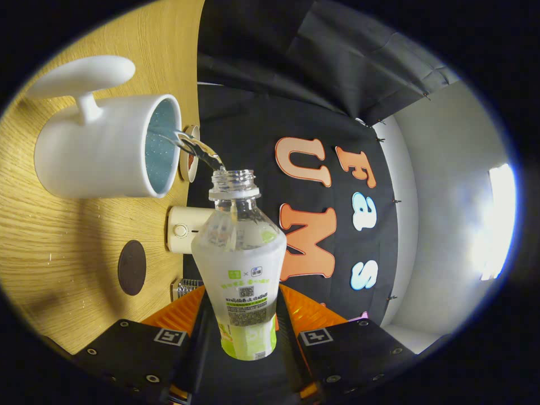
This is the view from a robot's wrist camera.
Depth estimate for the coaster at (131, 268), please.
176 millimetres.

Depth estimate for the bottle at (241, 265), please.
86 millimetres.

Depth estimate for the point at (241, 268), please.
87 millimetres.

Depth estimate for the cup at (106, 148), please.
51 millimetres.

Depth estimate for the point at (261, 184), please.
745 millimetres.

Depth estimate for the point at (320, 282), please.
717 millimetres.

